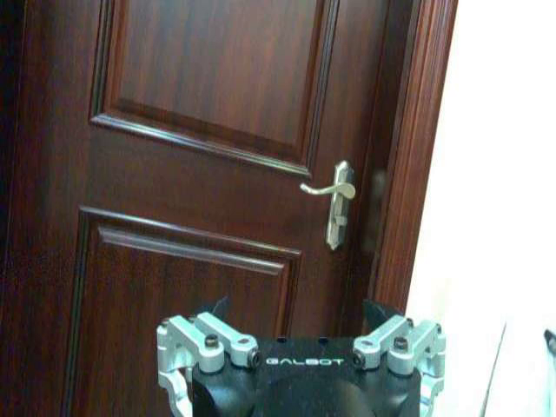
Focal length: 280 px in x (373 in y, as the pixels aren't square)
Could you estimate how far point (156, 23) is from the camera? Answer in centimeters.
57.1 centimeters
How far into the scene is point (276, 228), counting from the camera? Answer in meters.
0.637 meters
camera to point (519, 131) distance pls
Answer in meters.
0.598 meters
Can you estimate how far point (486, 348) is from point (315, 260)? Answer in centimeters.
40.3 centimeters
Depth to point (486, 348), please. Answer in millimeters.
627 millimeters
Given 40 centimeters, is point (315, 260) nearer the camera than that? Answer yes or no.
No
